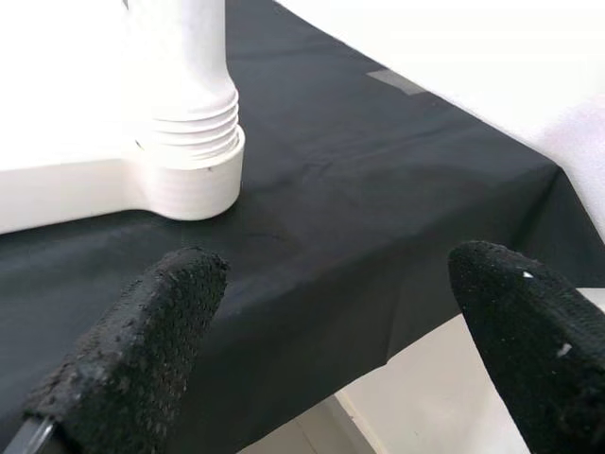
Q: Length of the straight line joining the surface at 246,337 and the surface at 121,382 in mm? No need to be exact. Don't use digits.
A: One hundred fifty-three millimetres.
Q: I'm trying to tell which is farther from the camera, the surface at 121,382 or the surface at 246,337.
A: The surface at 246,337.
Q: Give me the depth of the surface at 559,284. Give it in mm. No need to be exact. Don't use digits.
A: Seventy-three millimetres.
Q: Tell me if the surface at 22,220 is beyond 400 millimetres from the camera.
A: Nope.
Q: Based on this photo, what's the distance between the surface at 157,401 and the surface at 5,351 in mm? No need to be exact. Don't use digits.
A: One hundred fifty-two millimetres.
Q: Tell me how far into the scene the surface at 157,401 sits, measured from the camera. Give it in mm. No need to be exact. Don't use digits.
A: Sixty-six millimetres.
